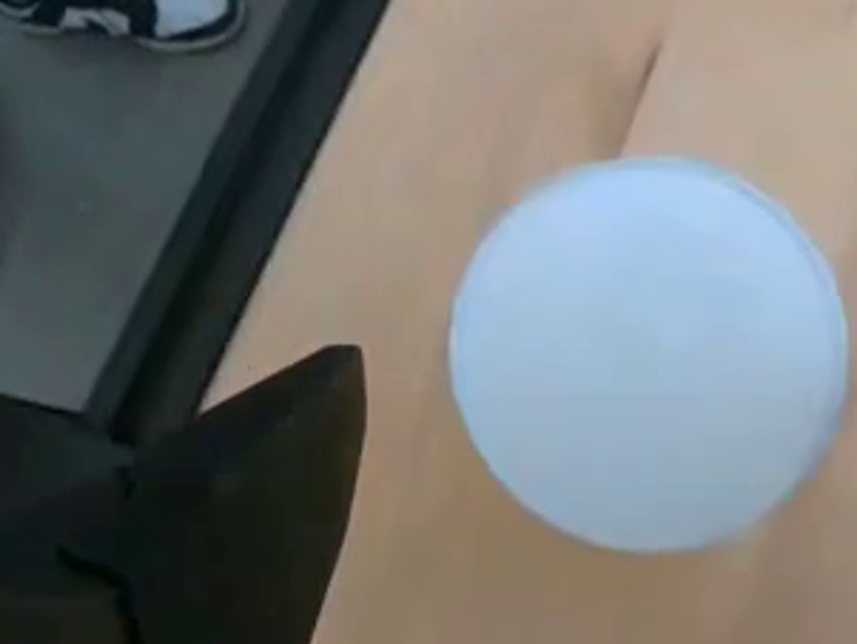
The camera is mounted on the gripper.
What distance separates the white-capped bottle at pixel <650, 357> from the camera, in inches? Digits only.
4.0
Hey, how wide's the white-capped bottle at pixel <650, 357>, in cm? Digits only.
4.4
